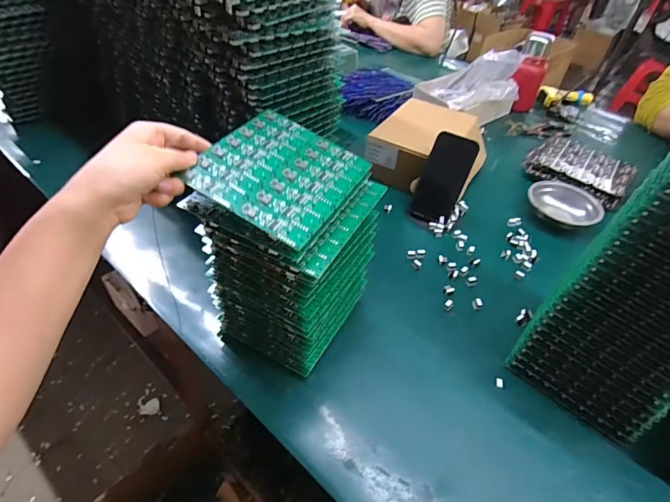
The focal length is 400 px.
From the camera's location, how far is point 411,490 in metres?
0.399

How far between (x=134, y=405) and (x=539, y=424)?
104.1 centimetres

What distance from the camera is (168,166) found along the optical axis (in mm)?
326

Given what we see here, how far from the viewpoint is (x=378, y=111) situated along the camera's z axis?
94.5cm

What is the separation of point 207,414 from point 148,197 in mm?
880

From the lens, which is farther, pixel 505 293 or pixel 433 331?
pixel 505 293

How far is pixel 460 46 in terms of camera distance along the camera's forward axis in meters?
2.563

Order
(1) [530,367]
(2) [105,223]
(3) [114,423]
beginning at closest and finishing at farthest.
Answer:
(2) [105,223] → (1) [530,367] → (3) [114,423]

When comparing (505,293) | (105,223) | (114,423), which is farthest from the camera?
(114,423)

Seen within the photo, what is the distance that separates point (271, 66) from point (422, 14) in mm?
1001

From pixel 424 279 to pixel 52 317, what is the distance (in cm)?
46.1

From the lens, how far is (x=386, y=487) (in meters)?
0.399

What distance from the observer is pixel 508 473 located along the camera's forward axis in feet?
1.357

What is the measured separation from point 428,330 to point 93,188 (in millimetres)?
417

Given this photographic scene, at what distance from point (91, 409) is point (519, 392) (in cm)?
109.5

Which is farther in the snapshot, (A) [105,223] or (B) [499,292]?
(B) [499,292]

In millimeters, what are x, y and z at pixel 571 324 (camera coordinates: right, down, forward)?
(264, 82, 443)

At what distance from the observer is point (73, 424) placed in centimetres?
104.2

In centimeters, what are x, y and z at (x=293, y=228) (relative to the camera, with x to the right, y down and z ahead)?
(-3.7, -2.0, 35.0)

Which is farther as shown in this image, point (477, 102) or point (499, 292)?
point (477, 102)

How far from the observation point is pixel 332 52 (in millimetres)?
539

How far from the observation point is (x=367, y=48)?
127.6 centimetres

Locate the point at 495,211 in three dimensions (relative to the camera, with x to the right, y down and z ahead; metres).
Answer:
(0.296, -0.072, 0.733)
